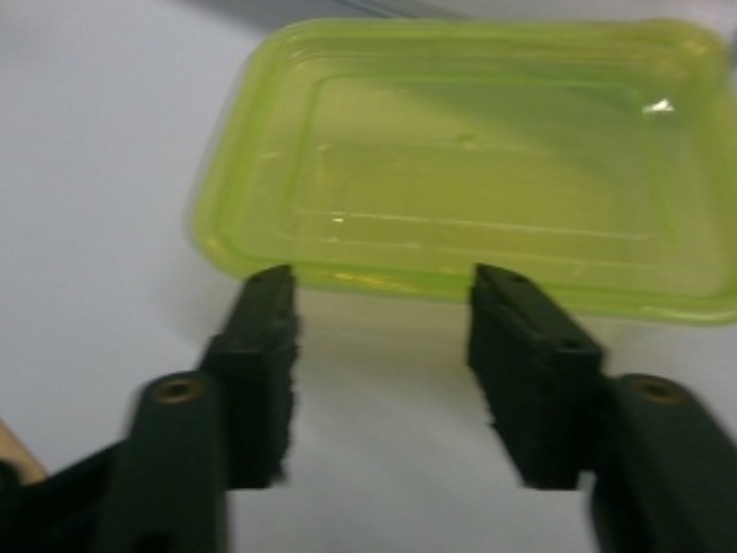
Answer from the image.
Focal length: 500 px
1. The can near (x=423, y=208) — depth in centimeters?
I don't see the can anywhere in the frame.
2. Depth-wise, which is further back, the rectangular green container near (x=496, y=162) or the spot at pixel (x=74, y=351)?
The rectangular green container near (x=496, y=162) is further away.
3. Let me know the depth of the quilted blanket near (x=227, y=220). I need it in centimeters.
I can't spot any quilted blanket.
